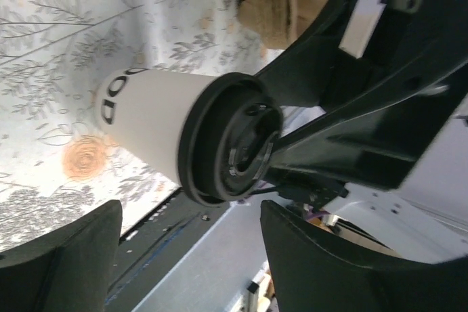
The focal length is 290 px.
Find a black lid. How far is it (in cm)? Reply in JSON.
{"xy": [234, 123], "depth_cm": 15.9}
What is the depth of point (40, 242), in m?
0.089
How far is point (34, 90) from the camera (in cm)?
19.5
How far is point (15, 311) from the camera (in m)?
0.061
